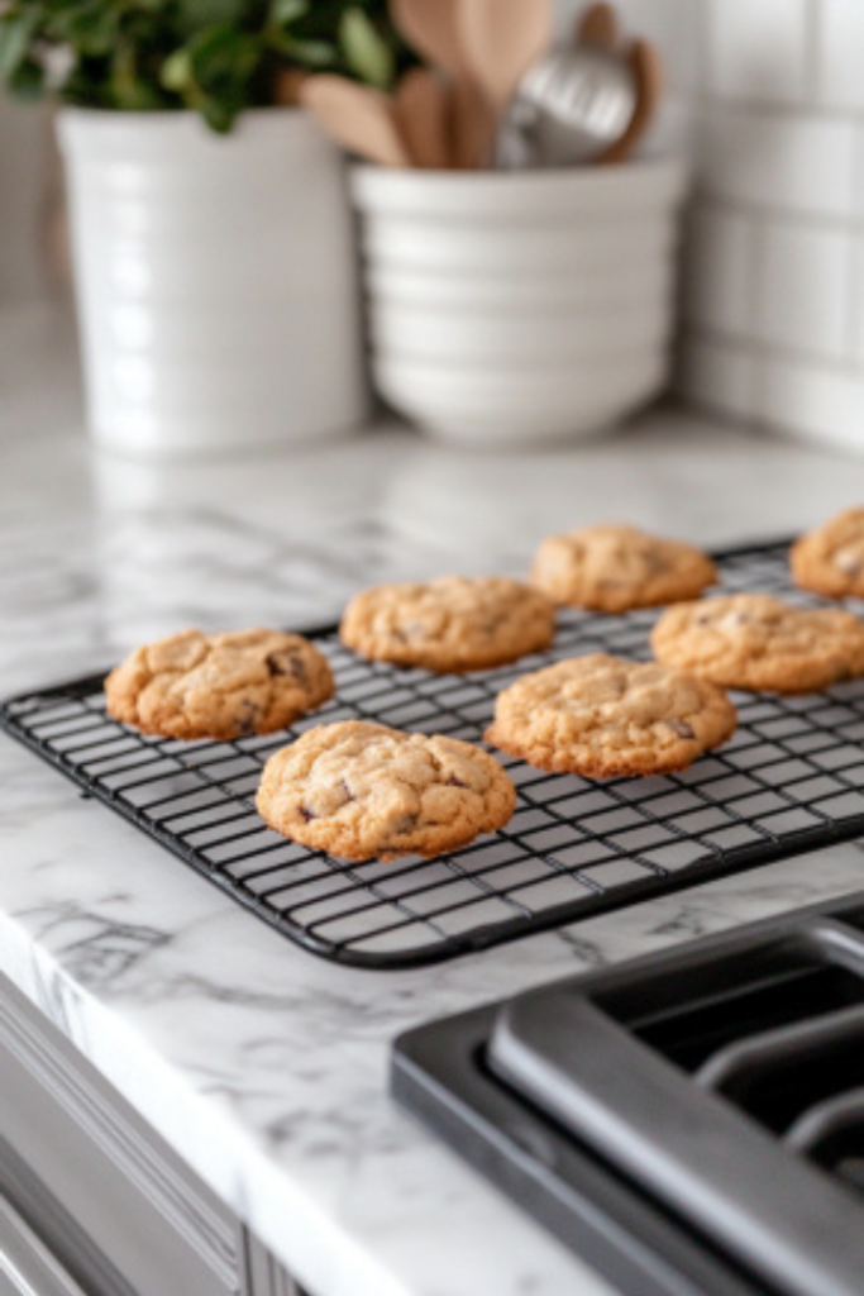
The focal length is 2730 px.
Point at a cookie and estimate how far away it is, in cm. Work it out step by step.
Pixel: (382, 791)
Edges: (261, 789), (515, 796)
Size in the image = sqrt((515 - 261)^2 + (796 - 789)^2) = 254 px
Actual size: about 8.2 cm
Distance = focal length * actual size / size in the image = 2730 * 8.2 / 254 = 88.1 cm
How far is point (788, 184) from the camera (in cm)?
128.7
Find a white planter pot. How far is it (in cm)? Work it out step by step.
Pixel: (213, 280)
Edges: (166, 114), (259, 446)
Size in the image = sqrt((259 - 166)^2 + (446 - 114)^2) = 345 px
Actual size: about 16.3 cm
Distance = focal length * actual size / size in the image = 2730 * 16.3 / 345 = 129.0 cm
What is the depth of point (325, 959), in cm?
82.2
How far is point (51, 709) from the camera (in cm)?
97.3
